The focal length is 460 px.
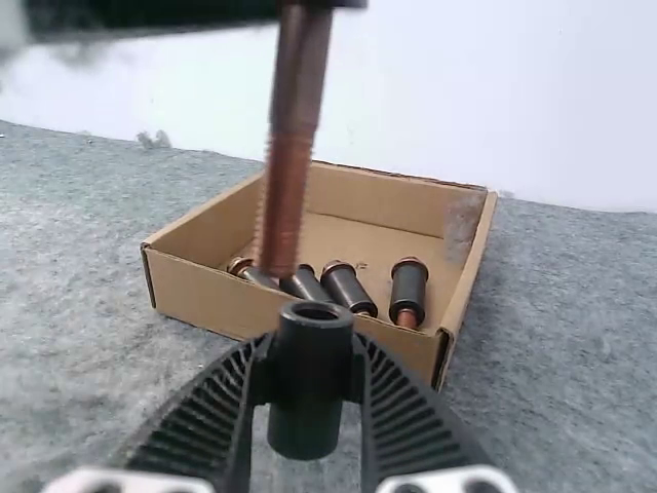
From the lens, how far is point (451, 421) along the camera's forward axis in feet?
0.27

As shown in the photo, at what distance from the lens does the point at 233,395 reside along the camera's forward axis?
0.293ft

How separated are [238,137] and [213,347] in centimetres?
29.9

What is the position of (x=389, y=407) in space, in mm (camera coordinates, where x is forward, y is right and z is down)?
(87, 10, 30)

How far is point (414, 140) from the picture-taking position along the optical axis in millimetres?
409

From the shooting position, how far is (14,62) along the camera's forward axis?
517mm

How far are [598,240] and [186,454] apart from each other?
336 mm

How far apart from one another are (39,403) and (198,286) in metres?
0.07

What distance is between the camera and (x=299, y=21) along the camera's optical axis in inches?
2.95

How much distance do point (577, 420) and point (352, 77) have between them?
318 mm

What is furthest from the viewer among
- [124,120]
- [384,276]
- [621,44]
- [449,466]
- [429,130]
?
[124,120]

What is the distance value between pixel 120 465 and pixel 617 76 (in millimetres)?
392

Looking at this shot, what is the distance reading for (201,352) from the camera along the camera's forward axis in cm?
21.2

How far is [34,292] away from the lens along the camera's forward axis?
24.9cm

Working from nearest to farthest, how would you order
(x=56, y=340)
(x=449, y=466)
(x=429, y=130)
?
(x=449, y=466) < (x=56, y=340) < (x=429, y=130)

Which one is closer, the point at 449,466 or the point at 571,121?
the point at 449,466

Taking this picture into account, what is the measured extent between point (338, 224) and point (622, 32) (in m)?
0.24

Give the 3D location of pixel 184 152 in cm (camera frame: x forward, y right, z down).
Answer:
(48.0, -16.0, -9.8)

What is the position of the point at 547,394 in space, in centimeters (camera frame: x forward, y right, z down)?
(19.6, 8.8, 6.2)

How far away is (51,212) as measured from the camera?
0.34m

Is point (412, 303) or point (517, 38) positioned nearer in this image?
point (412, 303)

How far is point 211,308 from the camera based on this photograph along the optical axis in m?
0.21

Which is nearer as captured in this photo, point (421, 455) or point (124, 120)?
point (421, 455)
